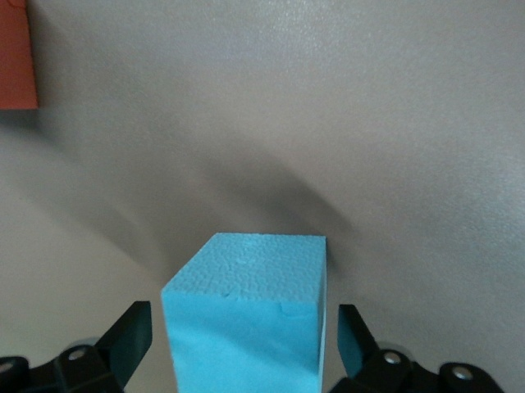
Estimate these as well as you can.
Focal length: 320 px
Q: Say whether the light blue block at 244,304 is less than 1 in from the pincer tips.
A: no
